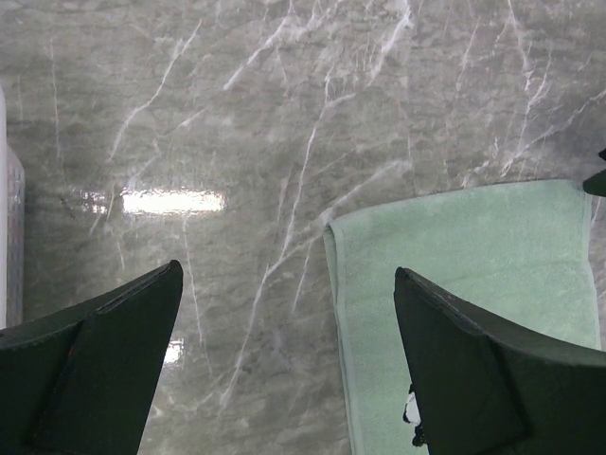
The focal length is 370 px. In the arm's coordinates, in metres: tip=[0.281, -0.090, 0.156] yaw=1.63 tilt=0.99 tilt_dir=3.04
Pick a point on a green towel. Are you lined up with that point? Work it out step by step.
Green towel: at (506, 245)
Where the gripper would land if lowered vertically: (252, 268)
Error right in the image ≈ 0.226 m
Error up in the image ≈ 0.022 m
Image right, in the arm's axes = (cos(yaw), sin(yaw)) = (cos(1.63), sin(1.63)) = (-0.059, 0.998)
Image up, in the arm's axes = (-sin(yaw), cos(yaw)) = (-0.998, -0.059)
Move = error right · image right + error up · image up = 0.226 · (-0.059, 0.998) + 0.022 · (-0.998, -0.059) = (-0.035, 0.224) m
Target = tip + move = (0.281, -0.090) + (-0.035, 0.224) = (0.246, 0.134) m
Length of the move = √((-0.035)² + 0.224²) = 0.227 m
Lined up (within 0.02 m)? 0.227 ≥ 0.02, so no
